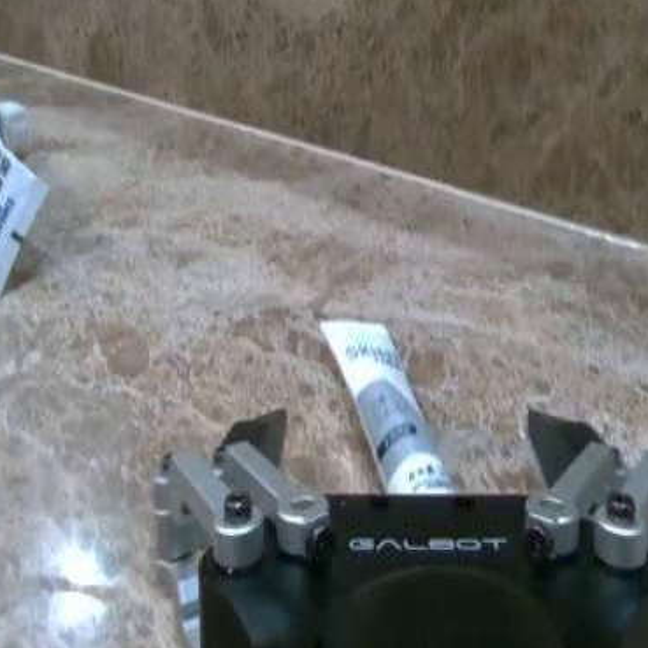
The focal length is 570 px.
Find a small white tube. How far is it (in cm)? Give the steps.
Location: (392, 417)
Endpoints: (361, 418), (413, 397)
Span in the image = sqrt((413 - 361)^2 + (418 - 397)^2) = 56 px
Real span ≈ 2.1 cm
Distance from the camera = focal length * real span / span in the image = 570 * 2.1 / 56 = 21.4 cm
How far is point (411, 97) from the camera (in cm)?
36.4
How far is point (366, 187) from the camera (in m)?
0.375
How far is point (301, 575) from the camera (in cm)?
11.5
